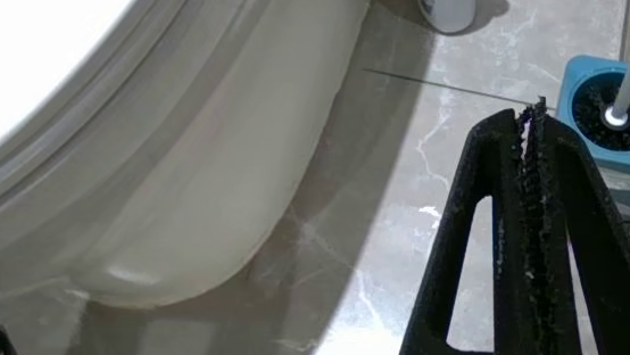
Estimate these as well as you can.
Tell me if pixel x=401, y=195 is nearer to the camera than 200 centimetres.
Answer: yes
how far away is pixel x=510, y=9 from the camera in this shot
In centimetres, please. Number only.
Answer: 78.3
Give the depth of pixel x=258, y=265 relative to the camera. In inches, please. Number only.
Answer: 28.7
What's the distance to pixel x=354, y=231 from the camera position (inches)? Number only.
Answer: 28.4
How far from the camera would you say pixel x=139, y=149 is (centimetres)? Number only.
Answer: 43.1
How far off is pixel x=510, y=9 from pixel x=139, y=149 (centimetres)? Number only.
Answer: 49.7
